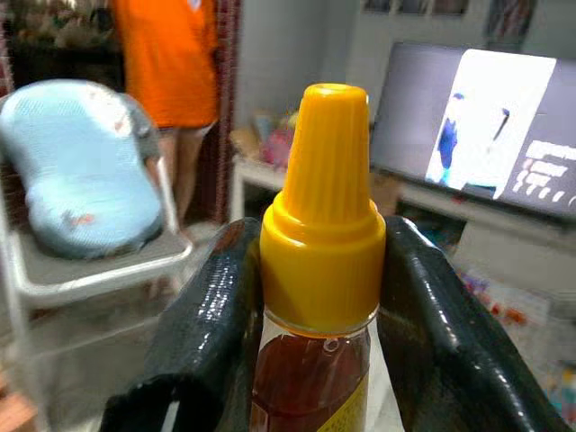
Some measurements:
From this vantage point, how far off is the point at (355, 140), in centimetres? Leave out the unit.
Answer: 7
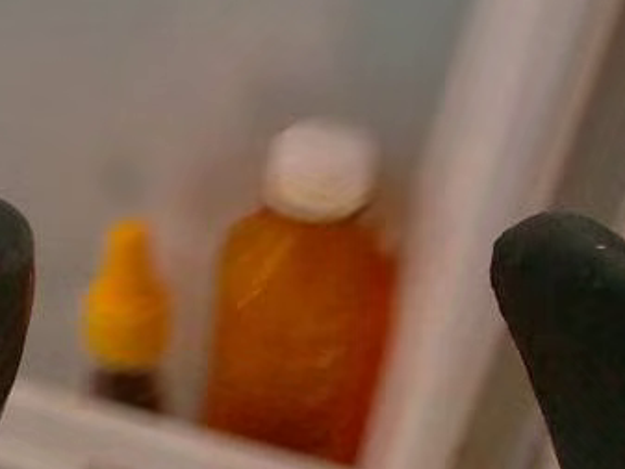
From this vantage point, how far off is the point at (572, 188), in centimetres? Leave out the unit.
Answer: 24
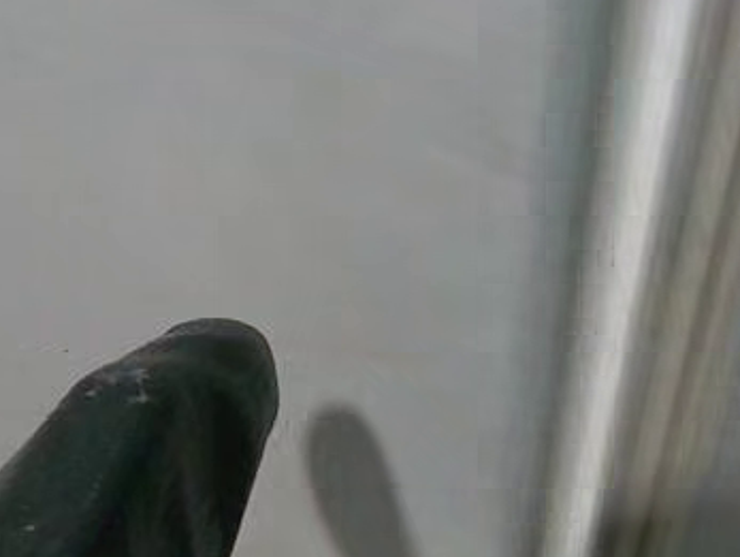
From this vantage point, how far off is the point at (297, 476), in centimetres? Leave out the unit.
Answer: 16
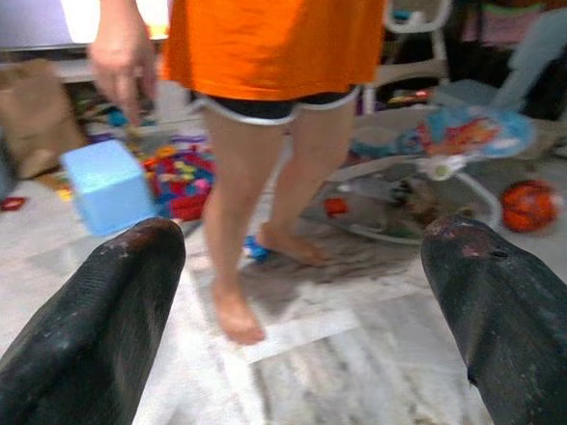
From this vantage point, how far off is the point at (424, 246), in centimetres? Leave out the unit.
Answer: 10
